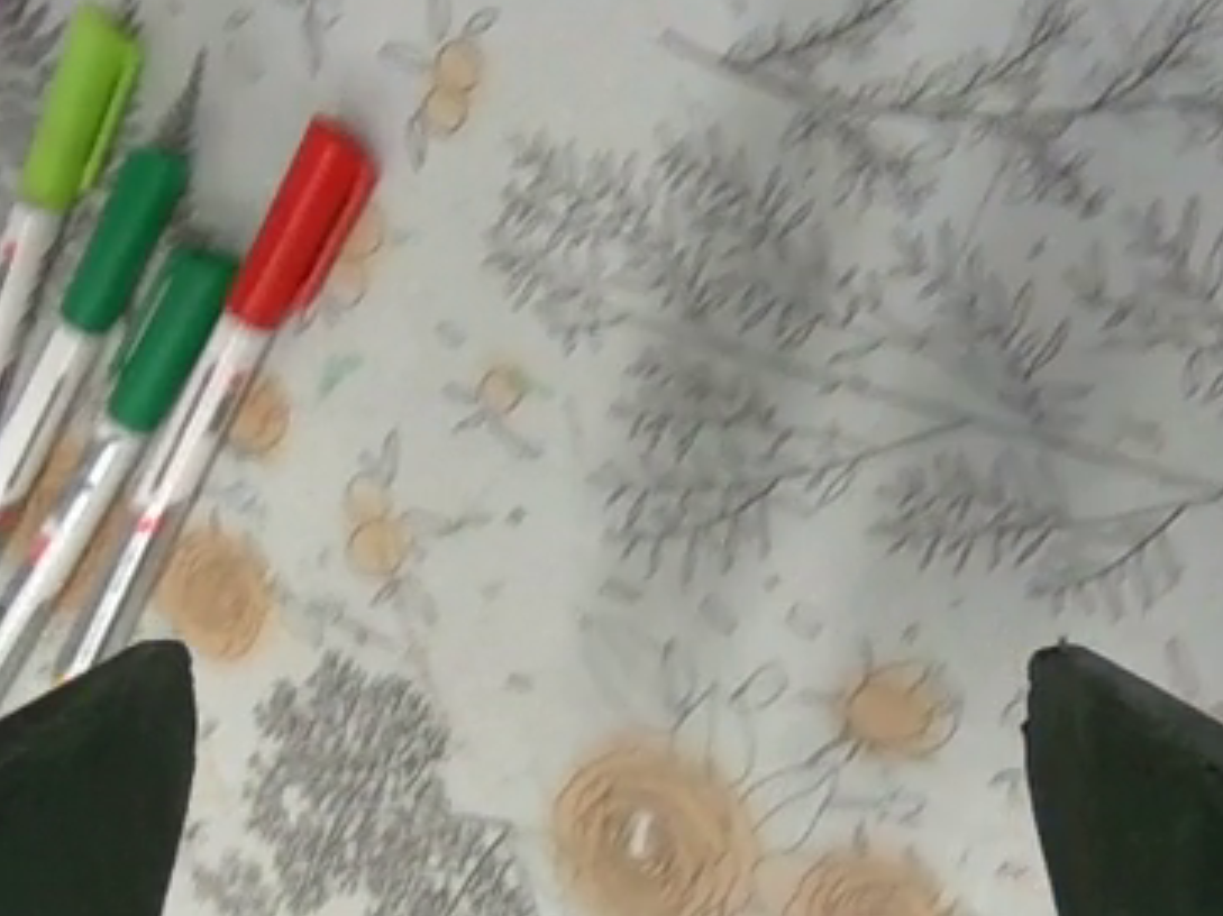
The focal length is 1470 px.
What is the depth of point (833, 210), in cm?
23.9
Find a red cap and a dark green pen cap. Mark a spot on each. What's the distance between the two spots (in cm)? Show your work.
Red cap: pixel (331, 180), depth ≈ 26.9 cm
Dark green pen cap: pixel (153, 180), depth ≈ 28.6 cm
Offset in the image plane ≈ 3.9 cm
Depth offset = 28.6 - 26.9 = 1.7 cm
Straight-line distance = √(offset in the image plane² + depth offset²) = √(3.9² + 1.7²) = 4.3 cm
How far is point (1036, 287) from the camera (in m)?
0.227
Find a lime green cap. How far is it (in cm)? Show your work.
Position in the image: (92, 82)
Edges: (49, 211), (112, 19)
Size in the image = √((112 - 49)² + (211 - 19)²) = 202 px
Physical size ≈ 4.1 cm
Depth = focal length × physical size / size in the image = 1470 × 4.1 / 202 = 29.8 cm
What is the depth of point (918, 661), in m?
0.243
